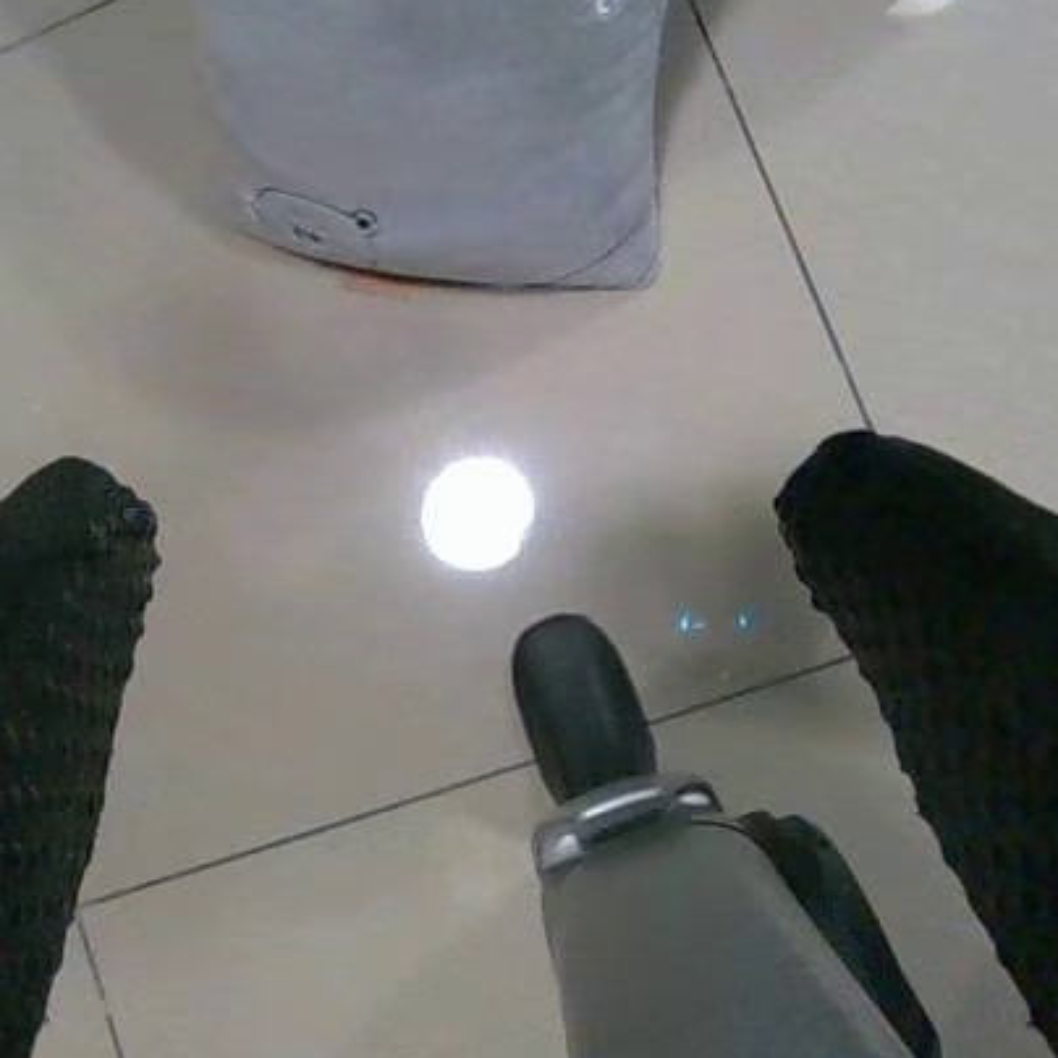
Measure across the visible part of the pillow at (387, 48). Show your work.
Actual size ≈ 22.7 cm
Edge pixels: (205, 48), (661, 48)
Size in the image = 661 - 205 = 456 px
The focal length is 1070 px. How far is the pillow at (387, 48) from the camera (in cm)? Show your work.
Depth = focal length × actual size / size in the image = 1070 × 22.7 / 456 = 53.3 cm
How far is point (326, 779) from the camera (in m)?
0.663
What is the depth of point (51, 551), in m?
0.084
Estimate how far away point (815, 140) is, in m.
0.649
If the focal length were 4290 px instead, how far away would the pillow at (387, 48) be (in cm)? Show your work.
Depth = focal length × actual size / size in the image = 4290 × 22.7 / 456 = 213.6 cm
